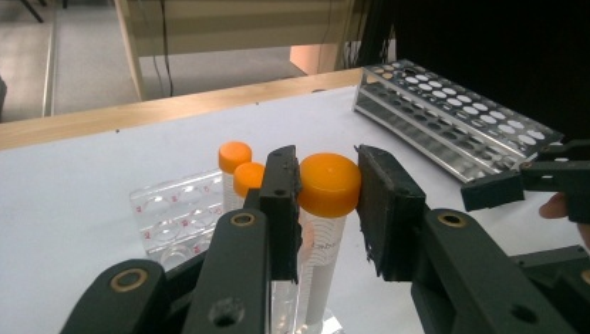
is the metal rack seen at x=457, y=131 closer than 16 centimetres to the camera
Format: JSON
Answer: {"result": false}
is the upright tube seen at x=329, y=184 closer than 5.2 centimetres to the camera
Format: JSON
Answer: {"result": false}
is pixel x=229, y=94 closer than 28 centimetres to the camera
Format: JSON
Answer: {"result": false}
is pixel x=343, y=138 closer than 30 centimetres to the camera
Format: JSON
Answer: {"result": false}
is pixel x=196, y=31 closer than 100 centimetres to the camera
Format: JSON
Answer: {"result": false}
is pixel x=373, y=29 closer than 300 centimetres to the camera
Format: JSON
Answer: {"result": true}
